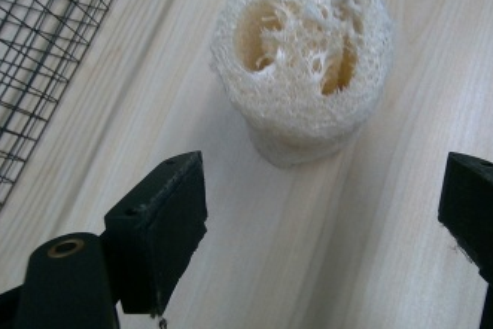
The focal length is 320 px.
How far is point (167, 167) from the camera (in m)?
0.087
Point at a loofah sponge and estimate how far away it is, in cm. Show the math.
Location: (303, 49)
Edge pixels: (215, 69), (387, 69)
Apparent size = 387 − 215 = 172 px
True size ≈ 5.6 cm
Depth = focal length × true size / apparent size = 320 × 5.6 / 172 = 10.4 cm
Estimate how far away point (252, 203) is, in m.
0.173
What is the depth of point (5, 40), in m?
0.206
